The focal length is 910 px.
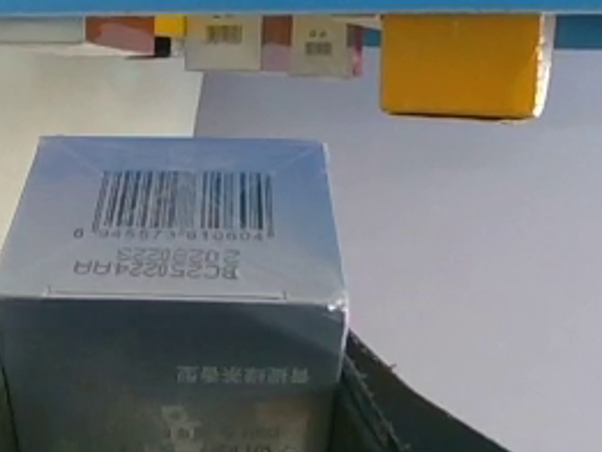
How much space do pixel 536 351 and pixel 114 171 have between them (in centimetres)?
70.4

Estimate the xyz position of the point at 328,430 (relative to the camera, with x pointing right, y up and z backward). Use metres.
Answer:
(0.003, -0.026, -0.117)

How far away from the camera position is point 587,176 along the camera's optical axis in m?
0.812

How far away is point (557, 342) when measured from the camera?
0.786 metres

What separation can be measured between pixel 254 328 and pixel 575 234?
0.730 meters

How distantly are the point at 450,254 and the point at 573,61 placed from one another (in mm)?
206

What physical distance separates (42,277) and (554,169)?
75.3 centimetres

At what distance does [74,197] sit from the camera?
0.411ft

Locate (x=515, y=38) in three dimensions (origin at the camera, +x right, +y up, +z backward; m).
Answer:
(0.052, 0.046, -0.230)

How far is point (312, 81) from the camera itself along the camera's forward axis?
2.913 ft

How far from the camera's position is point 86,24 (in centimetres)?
26.9

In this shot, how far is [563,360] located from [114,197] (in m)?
0.709

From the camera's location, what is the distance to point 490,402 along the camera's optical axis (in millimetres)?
786

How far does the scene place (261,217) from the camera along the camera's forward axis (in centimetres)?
12.3

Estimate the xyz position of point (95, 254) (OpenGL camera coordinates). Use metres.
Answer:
(-0.027, -0.004, -0.116)

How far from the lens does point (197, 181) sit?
0.425 ft

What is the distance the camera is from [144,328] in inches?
4.46
